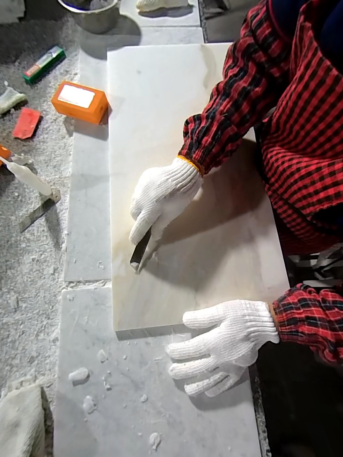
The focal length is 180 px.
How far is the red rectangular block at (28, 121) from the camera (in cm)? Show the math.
Opposite edges: (32, 108), (21, 139)
True size ≈ 7.2 cm
Size in the image = sqrt((32 - 21)^2 + (139 - 108)^2) = 33 px
Distance = focal length * true size / size in the image = 180 * 7.2 / 33 = 39.3 cm
